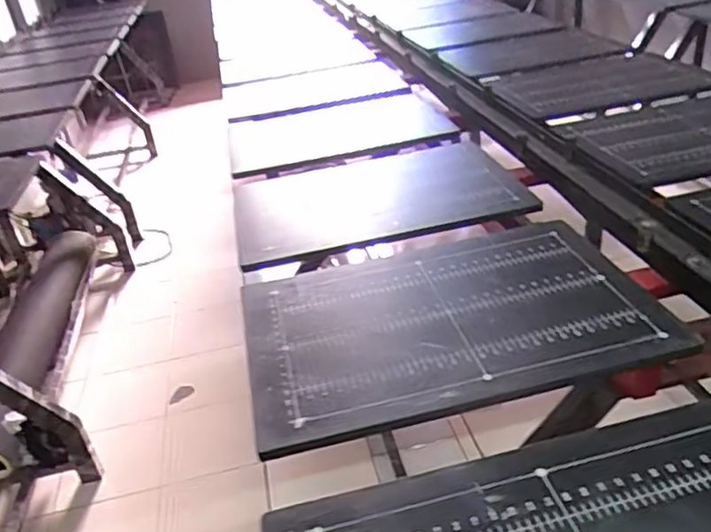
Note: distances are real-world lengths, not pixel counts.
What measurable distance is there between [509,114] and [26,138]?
1902 millimetres

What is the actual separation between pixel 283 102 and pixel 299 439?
2.156 m

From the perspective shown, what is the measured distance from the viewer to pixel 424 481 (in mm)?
720

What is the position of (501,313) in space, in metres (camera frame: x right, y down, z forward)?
(0.222, 0.073, 0.971)

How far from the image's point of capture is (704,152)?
4.592 feet

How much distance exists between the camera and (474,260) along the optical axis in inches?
44.66

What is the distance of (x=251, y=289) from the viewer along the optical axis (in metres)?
1.164

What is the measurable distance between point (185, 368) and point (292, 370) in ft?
5.861

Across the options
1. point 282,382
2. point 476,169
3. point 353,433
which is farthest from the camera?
point 476,169

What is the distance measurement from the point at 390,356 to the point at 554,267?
0.343 meters

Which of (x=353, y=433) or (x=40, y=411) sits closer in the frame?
(x=353, y=433)

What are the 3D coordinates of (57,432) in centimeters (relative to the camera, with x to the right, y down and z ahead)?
(-93.6, 52.5, 202.0)

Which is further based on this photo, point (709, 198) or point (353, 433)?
point (709, 198)

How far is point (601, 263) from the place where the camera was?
107.4 cm

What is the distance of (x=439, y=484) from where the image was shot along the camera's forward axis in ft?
2.330

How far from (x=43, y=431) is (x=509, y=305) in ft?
5.478

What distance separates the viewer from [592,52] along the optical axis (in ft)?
8.204

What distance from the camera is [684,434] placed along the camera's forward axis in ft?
2.384

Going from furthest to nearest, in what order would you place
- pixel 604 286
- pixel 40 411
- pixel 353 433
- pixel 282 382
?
pixel 40 411, pixel 604 286, pixel 282 382, pixel 353 433

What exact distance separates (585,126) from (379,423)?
114.3 cm

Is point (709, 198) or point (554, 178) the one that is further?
point (554, 178)

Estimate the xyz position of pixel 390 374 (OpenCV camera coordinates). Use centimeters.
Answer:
(4.8, 14.8, 87.3)

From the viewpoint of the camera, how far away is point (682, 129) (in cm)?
150.2
